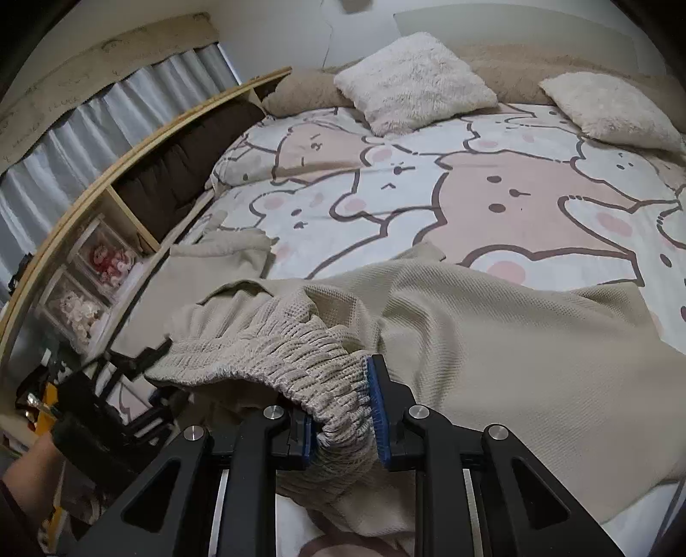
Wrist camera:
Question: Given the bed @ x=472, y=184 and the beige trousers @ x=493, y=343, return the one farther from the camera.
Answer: The more distant is the bed.

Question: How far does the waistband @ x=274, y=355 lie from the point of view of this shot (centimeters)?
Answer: About 10.0 centimeters.

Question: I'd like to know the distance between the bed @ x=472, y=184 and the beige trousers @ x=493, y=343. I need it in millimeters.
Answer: I get 282 millimeters.

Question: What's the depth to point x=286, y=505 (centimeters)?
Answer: 16.4 centimeters or so.

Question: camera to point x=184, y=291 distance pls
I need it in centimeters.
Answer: 40.3 centimeters, roughly.

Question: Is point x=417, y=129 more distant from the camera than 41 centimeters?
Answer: yes

